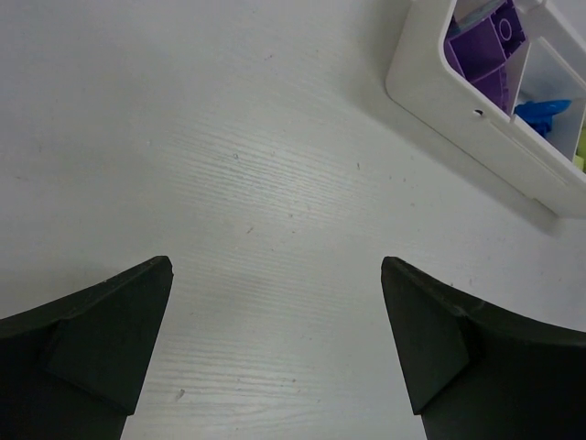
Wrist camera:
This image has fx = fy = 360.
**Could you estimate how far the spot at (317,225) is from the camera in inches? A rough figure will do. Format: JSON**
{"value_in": 9}

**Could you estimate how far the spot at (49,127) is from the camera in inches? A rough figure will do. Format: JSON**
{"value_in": 7}

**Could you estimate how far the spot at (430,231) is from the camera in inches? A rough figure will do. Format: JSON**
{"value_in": 11}

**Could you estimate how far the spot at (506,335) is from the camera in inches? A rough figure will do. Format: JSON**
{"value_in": 3}

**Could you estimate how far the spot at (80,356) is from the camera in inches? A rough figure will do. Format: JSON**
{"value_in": 3}

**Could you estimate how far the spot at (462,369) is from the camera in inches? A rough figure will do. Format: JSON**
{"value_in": 3}

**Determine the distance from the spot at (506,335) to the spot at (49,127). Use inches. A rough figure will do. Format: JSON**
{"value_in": 8}

